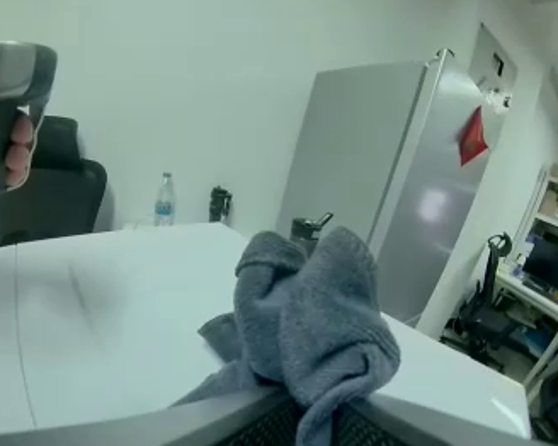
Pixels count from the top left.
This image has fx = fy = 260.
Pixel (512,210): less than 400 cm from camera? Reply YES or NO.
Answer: YES.
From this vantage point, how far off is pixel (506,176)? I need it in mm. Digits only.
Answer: 1346
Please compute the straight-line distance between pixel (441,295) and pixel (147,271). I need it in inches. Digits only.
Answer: 73
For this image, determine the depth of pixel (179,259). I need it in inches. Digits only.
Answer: 11
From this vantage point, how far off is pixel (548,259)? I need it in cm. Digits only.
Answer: 155
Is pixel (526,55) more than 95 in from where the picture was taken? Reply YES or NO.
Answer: NO.
